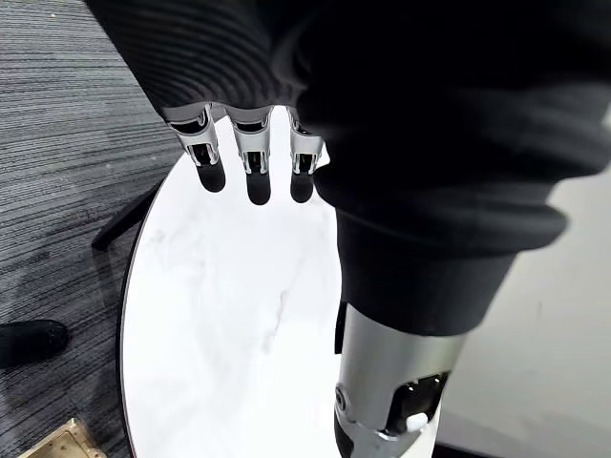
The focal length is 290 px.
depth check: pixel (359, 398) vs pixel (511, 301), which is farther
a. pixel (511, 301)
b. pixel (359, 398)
a.

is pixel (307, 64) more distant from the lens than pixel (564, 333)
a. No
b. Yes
a.

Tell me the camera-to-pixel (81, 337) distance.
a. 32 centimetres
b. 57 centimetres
b.

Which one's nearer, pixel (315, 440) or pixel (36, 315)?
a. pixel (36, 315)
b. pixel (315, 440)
b.

